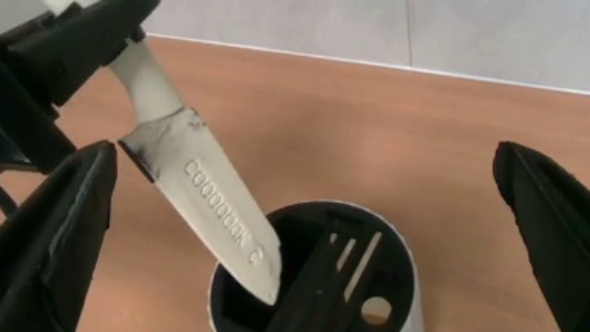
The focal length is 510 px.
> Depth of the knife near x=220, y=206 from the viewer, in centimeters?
31.7cm
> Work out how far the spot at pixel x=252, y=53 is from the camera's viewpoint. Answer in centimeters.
98.5cm
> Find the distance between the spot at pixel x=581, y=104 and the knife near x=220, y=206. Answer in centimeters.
57.3cm
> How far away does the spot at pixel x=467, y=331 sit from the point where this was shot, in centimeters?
51.7cm
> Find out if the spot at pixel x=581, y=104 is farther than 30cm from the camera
yep
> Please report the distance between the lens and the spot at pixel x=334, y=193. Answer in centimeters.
68.8cm
